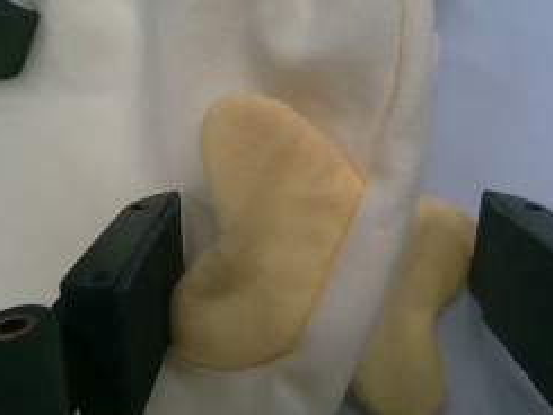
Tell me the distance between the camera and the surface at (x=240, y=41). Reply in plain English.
The distance between the lens and the surface at (x=240, y=41) is 3.5 inches.
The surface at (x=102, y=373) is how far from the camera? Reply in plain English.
The scene depth at the surface at (x=102, y=373) is 2.7 inches.
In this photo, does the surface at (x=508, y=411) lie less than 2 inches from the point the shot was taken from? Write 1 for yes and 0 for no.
0
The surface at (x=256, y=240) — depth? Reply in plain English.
Relative to the camera, the surface at (x=256, y=240) sits at a depth of 3.2 inches.
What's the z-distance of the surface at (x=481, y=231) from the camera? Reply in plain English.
The z-distance from the camera to the surface at (x=481, y=231) is 3.4 inches.
